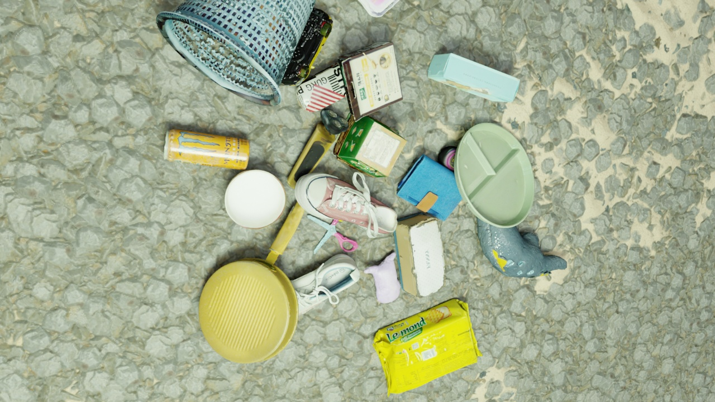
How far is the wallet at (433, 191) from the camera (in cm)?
108.2
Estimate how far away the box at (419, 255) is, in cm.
110.0
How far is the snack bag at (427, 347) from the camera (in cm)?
116.5
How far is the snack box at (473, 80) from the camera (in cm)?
104.9
